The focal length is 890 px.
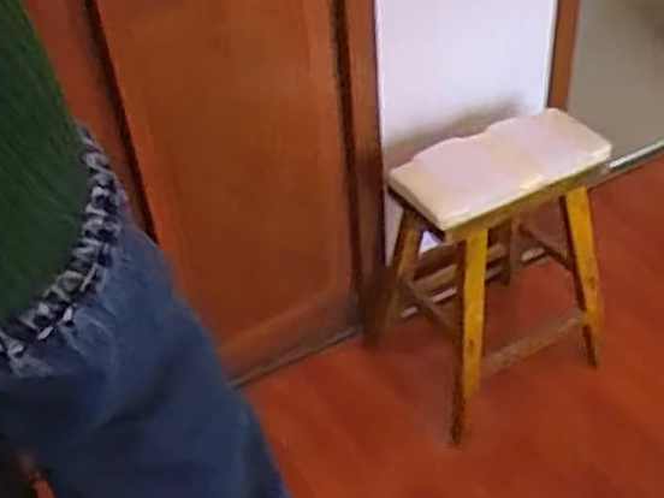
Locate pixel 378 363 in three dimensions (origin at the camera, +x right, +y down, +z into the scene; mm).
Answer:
(98, 242, 1874)

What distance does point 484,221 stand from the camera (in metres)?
1.43

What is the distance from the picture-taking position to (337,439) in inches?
68.29

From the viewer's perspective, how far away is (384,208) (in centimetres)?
169.4

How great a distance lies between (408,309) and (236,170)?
20.56 inches

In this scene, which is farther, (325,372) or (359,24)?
(325,372)

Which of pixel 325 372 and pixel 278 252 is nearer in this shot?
pixel 278 252

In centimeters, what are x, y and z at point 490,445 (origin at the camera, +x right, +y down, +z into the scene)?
(30.6, 38.1, 171.5)

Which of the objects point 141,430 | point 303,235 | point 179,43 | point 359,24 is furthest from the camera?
point 303,235

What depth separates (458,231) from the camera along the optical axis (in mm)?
1409

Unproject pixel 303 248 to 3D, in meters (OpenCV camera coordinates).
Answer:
(-0.054, -0.001, 1.705)

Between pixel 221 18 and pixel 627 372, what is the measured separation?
1.07m

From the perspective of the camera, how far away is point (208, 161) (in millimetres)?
1450

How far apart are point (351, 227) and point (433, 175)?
0.30 m

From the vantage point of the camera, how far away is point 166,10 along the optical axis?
1.30 m

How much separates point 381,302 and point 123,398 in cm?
146.8

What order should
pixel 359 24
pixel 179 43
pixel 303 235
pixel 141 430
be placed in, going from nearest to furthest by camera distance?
pixel 141 430, pixel 179 43, pixel 359 24, pixel 303 235

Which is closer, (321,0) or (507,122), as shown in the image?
(321,0)

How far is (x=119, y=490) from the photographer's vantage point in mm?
464

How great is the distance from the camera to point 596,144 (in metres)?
1.52

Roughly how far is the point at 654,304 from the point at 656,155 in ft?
1.80

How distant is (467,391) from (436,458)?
5.83 inches

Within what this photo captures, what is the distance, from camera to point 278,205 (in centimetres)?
159.1
